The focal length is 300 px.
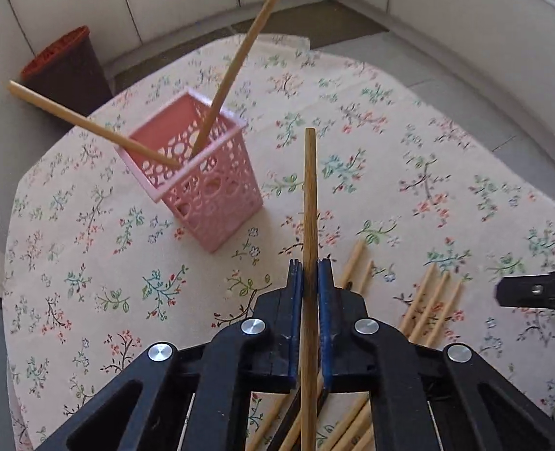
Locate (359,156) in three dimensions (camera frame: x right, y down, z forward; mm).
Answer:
(81, -68, 282)

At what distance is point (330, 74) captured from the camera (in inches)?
14.02

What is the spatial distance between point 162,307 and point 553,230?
0.383 m

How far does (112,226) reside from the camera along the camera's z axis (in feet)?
0.937

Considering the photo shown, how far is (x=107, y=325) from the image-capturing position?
235 millimetres

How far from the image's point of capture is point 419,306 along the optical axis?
0.682 feet

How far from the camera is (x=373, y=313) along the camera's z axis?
0.212m

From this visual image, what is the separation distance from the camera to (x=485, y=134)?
0.592 meters

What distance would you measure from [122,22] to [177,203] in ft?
3.395

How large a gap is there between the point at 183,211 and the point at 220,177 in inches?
1.39

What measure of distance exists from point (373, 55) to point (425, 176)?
731mm

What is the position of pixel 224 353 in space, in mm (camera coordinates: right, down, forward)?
(-13, 31, 67)

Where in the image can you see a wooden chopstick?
(310, 218)

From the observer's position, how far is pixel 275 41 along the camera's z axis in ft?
1.530

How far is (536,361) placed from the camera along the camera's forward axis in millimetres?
160

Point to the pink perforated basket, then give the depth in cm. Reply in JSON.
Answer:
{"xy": [211, 190], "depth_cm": 20.5}

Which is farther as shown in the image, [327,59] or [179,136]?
[327,59]

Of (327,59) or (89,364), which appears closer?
(89,364)

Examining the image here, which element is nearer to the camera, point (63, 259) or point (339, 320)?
point (339, 320)
